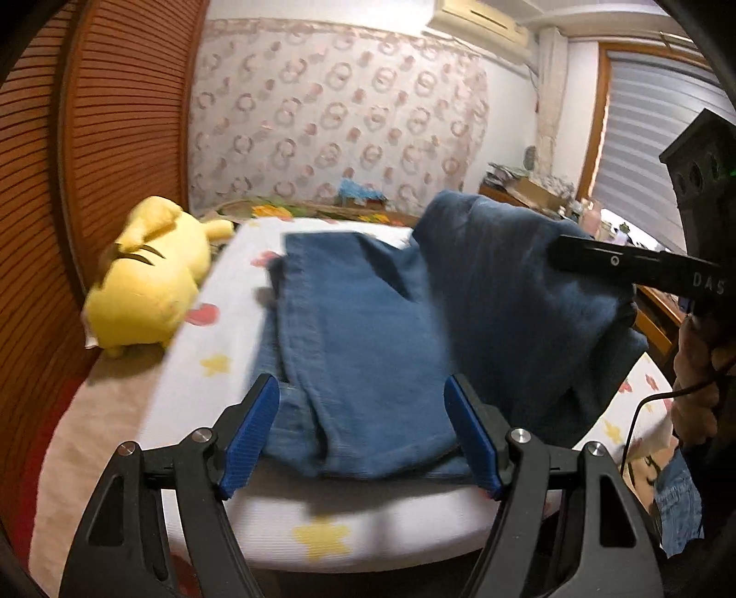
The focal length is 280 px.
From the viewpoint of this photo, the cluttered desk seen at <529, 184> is 64.1 inches away.
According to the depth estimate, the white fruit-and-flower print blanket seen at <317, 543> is 4.2 inches from the camera.
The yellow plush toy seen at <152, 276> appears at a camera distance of 14.8 inches.
